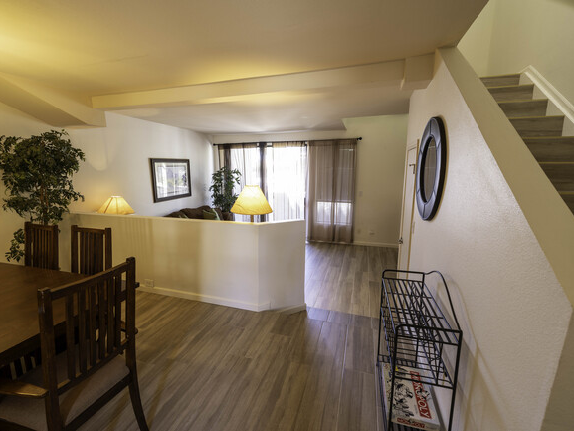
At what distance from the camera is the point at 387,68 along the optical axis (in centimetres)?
215

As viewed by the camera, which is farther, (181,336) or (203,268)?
(203,268)

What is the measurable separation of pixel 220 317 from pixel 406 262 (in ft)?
6.88

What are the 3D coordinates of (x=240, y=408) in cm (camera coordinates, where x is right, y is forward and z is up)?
(-31, 168, -125)

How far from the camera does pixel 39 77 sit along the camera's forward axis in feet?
7.75

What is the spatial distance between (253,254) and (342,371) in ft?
4.32

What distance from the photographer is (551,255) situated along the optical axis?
0.71 metres

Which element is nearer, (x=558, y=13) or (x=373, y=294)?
(x=558, y=13)

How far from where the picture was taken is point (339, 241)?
5.85m

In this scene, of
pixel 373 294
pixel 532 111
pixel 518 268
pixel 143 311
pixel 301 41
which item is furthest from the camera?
pixel 373 294

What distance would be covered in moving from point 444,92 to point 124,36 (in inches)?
83.8

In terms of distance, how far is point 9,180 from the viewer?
245 cm

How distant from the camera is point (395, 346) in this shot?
1.25 metres

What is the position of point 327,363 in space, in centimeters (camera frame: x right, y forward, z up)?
(32, 210, -119)

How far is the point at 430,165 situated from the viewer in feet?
6.69

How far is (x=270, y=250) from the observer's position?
2752 millimetres

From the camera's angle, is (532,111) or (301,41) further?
(532,111)

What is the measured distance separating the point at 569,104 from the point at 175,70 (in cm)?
312

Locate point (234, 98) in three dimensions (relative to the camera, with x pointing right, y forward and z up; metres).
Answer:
(-0.54, 2.64, 1.20)

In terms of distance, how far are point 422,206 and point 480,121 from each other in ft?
3.40

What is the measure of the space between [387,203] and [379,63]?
3.70 meters

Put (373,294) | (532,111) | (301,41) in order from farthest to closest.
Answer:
(373,294) > (532,111) > (301,41)

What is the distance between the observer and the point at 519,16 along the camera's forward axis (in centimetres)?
272
